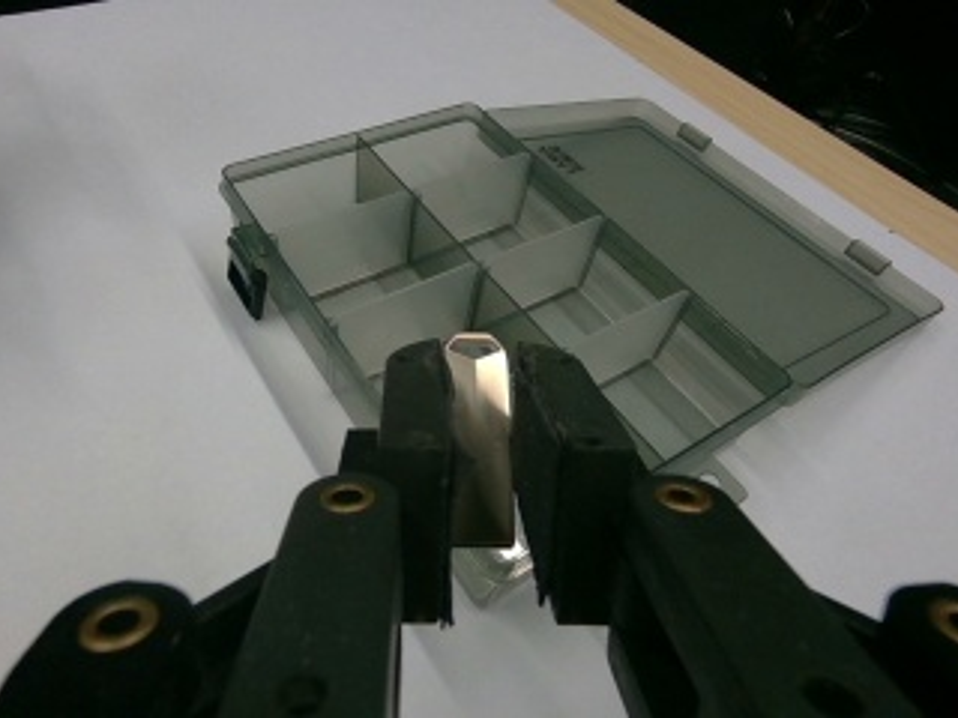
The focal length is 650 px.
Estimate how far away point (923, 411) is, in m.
0.27
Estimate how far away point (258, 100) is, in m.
0.38
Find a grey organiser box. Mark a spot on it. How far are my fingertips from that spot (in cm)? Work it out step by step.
Where the fingertips would meet: at (475, 408), depth ≈ 11.2 cm
Grey organiser box: at (731, 294), depth ≈ 30.2 cm
Ahead = object depth - fingertip depth = 30.2 - 11.2 = 19.0 cm
Right of the fingertips ≈ 13.5 cm
Down from the fingertips ≈ -3.9 cm
Total distance = sqrt(ahead^2 + right^2 + down^2) = sqrt(19.0^2 + 13.5^2 + (-3.9)^2) = 23.6 cm
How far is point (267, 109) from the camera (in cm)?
37.3
